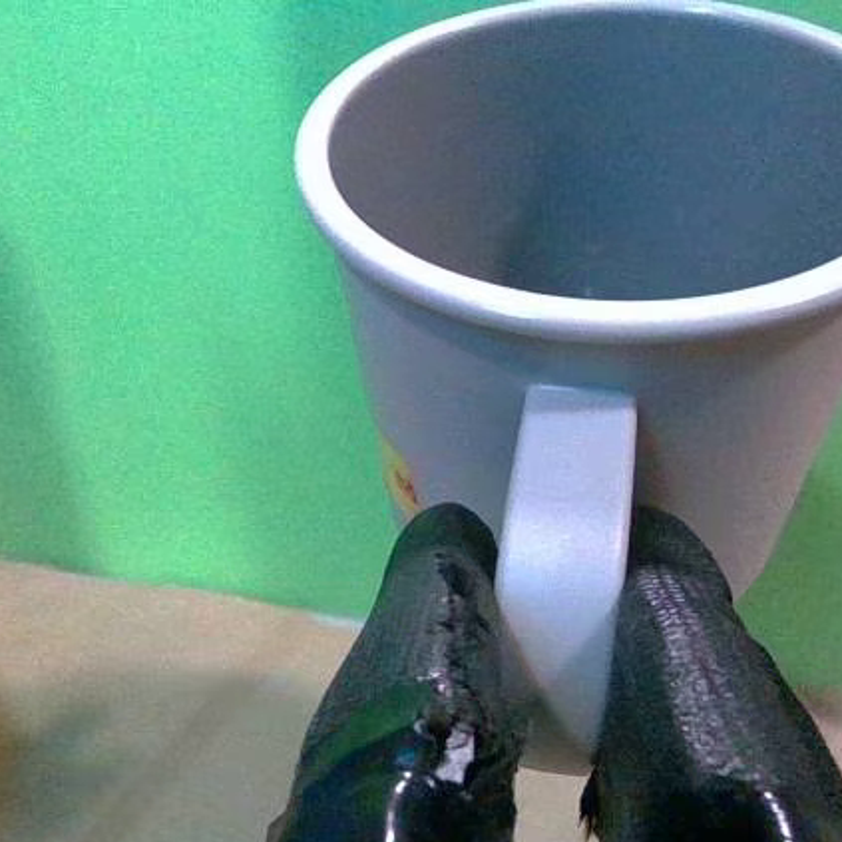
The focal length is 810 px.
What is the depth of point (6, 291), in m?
0.394
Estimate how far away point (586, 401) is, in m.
0.083
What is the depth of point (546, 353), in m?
0.081
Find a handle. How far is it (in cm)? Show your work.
Pixel: (562, 538)
Opposite edges: (543, 697), (586, 389)
Size in the image = sqrt((586 - 543)^2 + (697 - 389)^2) = 311 px
Actual size: about 3.1 cm
Distance from the camera = focal length * actual size / size in the image = 810 * 3.1 / 311 = 8.1 cm
